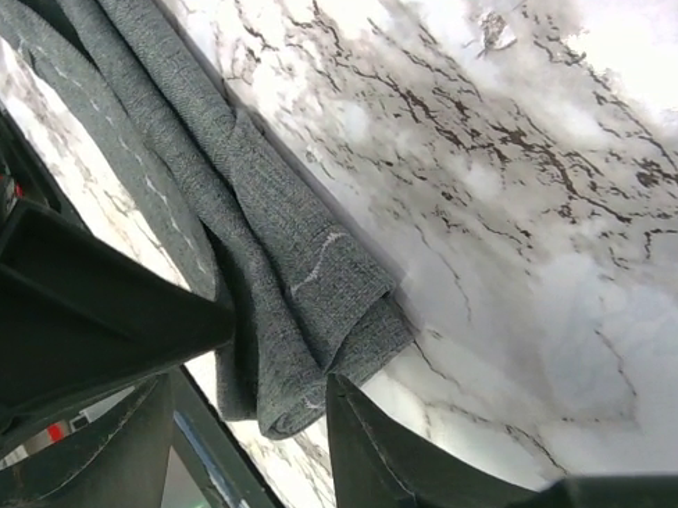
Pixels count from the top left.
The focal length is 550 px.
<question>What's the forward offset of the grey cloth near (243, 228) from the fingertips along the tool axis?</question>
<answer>6.0 centimeters</answer>
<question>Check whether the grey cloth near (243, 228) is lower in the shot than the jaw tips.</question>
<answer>no</answer>
